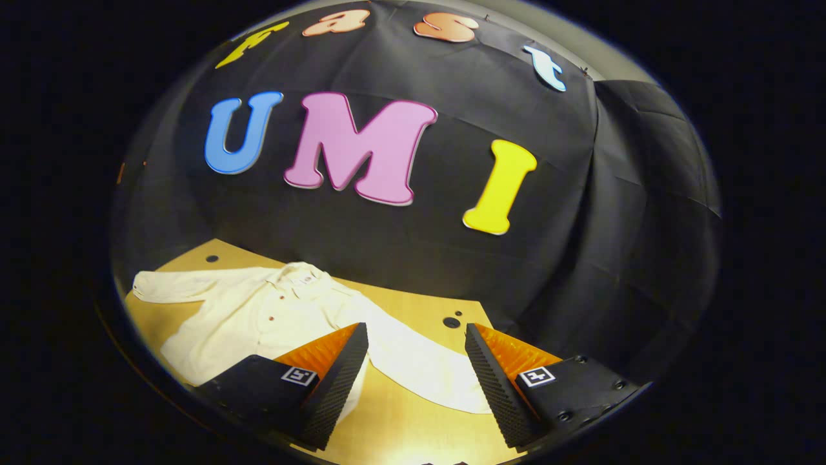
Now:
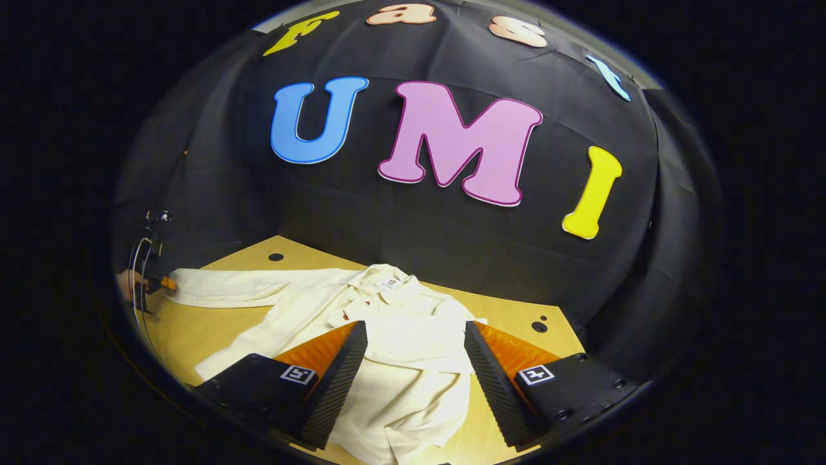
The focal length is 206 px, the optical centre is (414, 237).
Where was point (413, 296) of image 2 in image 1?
[325, 291]
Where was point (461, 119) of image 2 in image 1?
[354, 125]
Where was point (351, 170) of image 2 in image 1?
[266, 178]
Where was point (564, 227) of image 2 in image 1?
[465, 223]
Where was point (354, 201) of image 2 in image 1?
[269, 206]
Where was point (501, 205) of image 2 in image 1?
[393, 204]
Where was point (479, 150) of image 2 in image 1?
[369, 153]
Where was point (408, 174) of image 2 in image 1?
[308, 180]
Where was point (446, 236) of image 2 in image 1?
[347, 235]
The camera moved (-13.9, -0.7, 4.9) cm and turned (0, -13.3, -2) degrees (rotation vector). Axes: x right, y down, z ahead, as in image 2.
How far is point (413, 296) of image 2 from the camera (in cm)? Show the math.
Match in image 1: (325, 291)
Lens distortion: too large to triangulate
Depth ≈ 54.1 cm
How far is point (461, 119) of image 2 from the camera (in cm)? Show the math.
Match in image 1: (354, 125)
Lens distortion: too large to triangulate
Depth ≈ 38.4 cm
